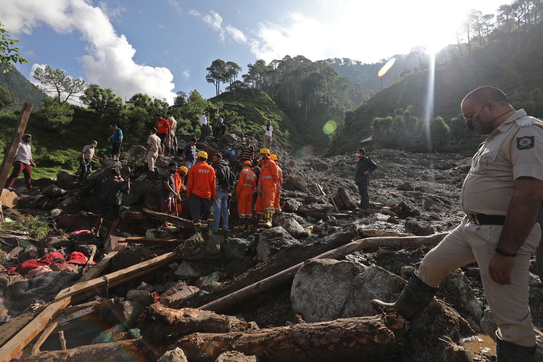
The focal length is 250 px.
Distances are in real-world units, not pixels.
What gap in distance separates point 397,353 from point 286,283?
1.62m

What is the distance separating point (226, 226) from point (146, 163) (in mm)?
6558

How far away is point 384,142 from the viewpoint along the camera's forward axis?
31781 millimetres

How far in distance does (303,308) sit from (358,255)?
54.5 inches

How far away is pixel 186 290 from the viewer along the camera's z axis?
3857mm

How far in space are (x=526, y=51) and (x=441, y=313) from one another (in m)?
67.2

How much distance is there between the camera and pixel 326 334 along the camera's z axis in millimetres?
2133

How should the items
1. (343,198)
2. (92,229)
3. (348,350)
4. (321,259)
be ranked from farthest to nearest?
(343,198) > (92,229) > (321,259) > (348,350)

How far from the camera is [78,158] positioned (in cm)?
2328

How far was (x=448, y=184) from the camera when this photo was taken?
15266 mm

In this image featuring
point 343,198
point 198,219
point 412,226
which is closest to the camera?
point 412,226

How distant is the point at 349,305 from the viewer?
2807mm

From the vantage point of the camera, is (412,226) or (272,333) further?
(412,226)

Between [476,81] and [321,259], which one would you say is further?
[476,81]

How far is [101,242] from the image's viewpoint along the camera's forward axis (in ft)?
21.0

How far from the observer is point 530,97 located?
28297mm

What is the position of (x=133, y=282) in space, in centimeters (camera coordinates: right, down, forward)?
(-247, 182, 454)

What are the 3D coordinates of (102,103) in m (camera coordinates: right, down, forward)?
(-19.88, -9.10, 29.73)

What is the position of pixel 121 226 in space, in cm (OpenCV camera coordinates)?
(-455, 137, 770)

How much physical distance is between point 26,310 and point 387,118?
1486 inches

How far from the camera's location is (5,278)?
13.1 feet

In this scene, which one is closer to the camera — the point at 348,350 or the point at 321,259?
the point at 348,350

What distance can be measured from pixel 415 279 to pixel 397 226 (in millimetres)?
4981
